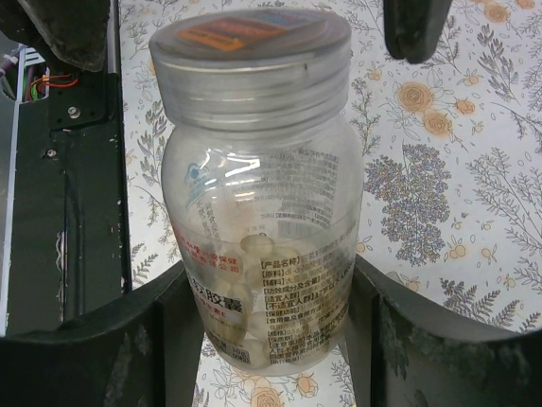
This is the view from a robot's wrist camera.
[request] what's the real distance the spot at pixel (333, 54) to the spot at pixel (519, 15)
A) 20.4in
B) 29.1in
[reply] A
[request] How much larger is the depth of the spot at pixel (53, 199) than that of the spot at pixel (333, 54)?
A) 13.6in
B) 6.8in
[reply] A
[request] How much is the distance from the spot at pixel (221, 297) to the spot at pixel (375, 77)?
A) 9.2in
B) 15.8in
C) 27.0in
[reply] B
[request] Out of the spot at pixel (375, 77) and the spot at pixel (221, 297), which one is the farther away?
A) the spot at pixel (221, 297)
B) the spot at pixel (375, 77)
[reply] B
